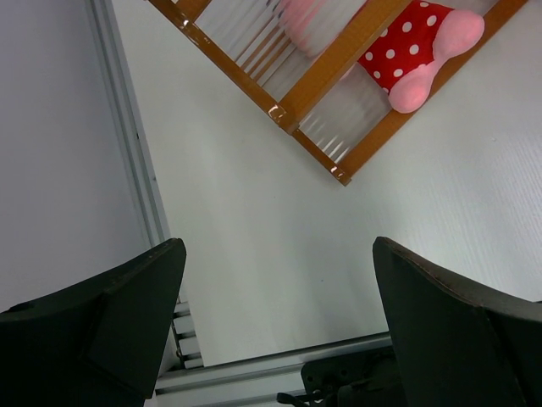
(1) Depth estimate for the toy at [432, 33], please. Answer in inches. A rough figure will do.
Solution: 11 in
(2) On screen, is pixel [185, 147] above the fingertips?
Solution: yes
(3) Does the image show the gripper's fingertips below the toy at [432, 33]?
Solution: yes
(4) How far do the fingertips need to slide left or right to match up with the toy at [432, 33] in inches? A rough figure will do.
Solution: right 5 in
